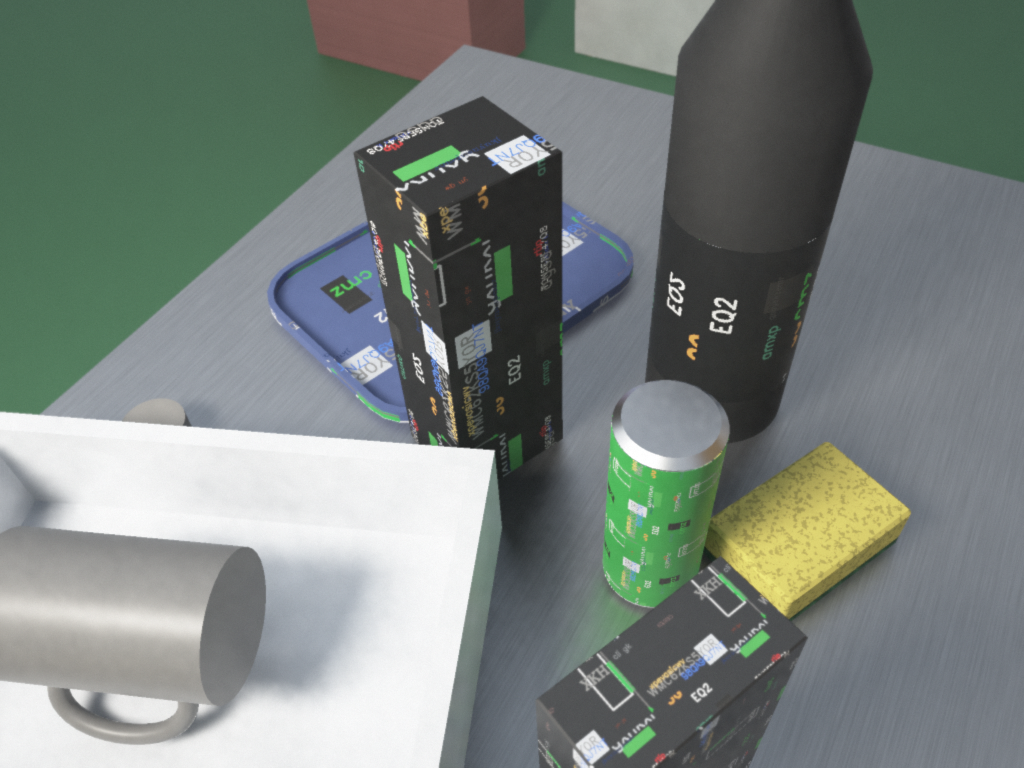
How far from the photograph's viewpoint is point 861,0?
2.269 m

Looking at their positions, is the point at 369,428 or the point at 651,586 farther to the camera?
the point at 369,428

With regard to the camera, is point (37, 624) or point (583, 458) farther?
point (583, 458)

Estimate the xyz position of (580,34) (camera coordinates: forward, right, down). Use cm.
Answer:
(211.3, 16.2, -82.6)

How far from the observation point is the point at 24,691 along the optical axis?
469 mm

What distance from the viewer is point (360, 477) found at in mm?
484

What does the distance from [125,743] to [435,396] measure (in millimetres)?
233

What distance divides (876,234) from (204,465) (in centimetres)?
51.3

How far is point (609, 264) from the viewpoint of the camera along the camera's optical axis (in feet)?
2.202

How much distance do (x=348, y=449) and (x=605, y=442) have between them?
6.74 inches

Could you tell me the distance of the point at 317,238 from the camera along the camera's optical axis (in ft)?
2.334

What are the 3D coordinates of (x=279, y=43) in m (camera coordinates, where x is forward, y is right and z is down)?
(2.253, -0.586, -0.858)

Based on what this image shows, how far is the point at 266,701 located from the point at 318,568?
7.8 cm

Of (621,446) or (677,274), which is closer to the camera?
(621,446)

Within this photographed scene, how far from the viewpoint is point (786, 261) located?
0.450 metres

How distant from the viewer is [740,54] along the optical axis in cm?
38.4

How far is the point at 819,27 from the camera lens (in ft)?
1.227
